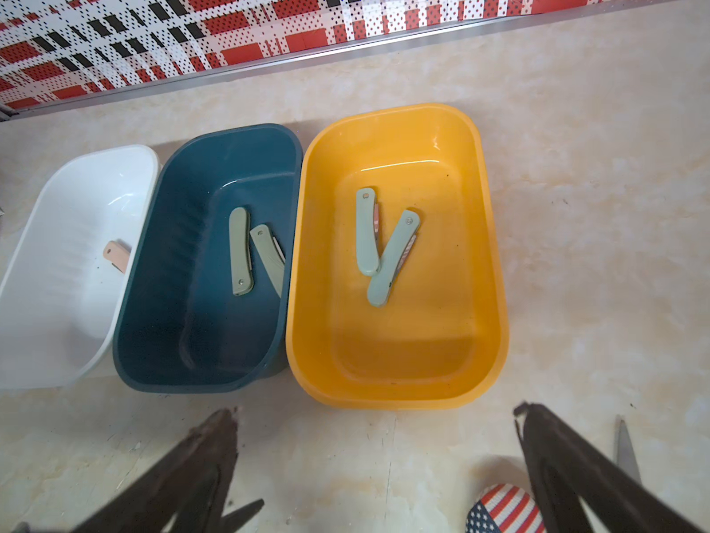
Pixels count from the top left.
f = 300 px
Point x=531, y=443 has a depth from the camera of 8.4 cm.
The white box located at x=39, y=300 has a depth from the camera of 37.4 cm.
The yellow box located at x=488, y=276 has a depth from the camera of 22.6 cm.
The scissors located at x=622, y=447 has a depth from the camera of 21.1 cm.
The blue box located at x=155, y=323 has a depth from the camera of 31.6 cm.
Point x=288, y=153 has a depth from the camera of 33.4 cm.
